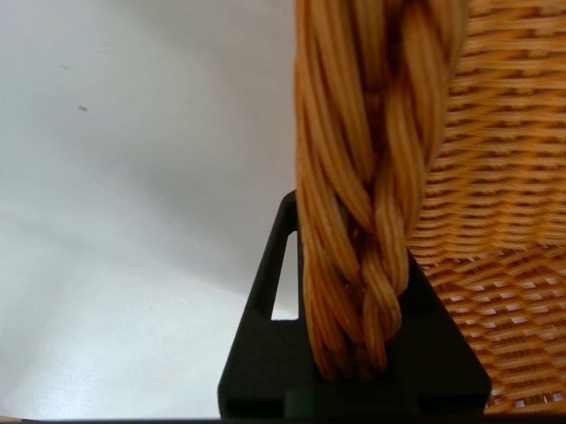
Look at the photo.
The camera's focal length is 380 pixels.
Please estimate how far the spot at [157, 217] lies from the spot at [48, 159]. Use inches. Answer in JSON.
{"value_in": 1.7}
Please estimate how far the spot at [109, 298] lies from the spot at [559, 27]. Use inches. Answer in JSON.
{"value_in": 8.3}
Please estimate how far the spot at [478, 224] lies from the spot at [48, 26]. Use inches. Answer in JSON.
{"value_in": 6.6}
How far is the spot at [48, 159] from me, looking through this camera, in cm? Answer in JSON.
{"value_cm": 13.8}
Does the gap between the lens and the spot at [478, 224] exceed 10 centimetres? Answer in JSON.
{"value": true}
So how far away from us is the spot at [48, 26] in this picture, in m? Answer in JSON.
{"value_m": 0.112}
